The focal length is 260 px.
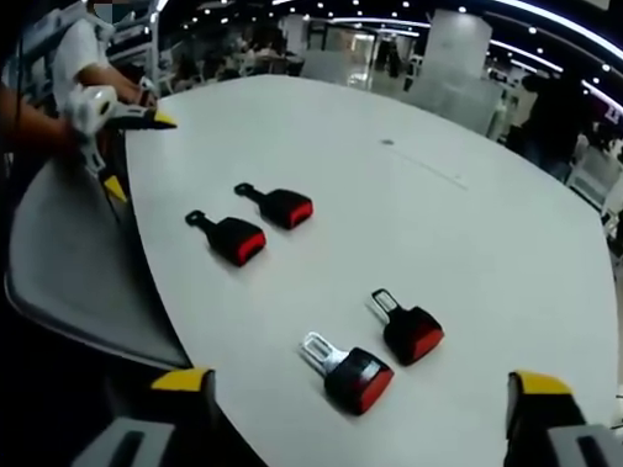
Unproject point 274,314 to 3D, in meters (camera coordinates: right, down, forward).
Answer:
(-0.041, 0.085, 0.266)

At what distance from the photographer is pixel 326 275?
0.307m

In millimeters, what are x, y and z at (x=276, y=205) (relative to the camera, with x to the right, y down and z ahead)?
(-49, -40, 365)

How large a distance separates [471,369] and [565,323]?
0.214m

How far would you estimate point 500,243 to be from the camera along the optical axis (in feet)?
1.186

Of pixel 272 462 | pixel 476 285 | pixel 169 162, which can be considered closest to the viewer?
pixel 272 462

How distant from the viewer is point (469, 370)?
0.208 meters

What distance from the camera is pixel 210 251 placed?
0.334 meters

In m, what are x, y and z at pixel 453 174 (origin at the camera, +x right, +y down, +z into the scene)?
(0.328, -0.148, 0.540)

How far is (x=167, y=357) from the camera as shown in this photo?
0.681 ft

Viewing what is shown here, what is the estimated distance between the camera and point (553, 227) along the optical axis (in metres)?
0.417

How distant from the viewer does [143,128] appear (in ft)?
1.168

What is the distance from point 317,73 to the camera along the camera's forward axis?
1894mm

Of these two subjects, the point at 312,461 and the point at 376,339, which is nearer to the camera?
the point at 312,461

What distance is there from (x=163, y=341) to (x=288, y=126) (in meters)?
0.652

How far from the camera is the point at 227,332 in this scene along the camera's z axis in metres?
0.248

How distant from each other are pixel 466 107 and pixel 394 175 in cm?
116.9

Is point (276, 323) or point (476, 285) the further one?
point (476, 285)

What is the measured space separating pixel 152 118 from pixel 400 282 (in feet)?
1.518

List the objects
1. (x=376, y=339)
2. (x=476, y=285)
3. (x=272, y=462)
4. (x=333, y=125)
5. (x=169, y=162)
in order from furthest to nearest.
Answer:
(x=333, y=125) > (x=169, y=162) > (x=476, y=285) > (x=376, y=339) > (x=272, y=462)

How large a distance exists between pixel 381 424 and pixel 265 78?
1964mm

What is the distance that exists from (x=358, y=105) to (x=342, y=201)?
737 mm

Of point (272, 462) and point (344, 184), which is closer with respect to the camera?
point (272, 462)
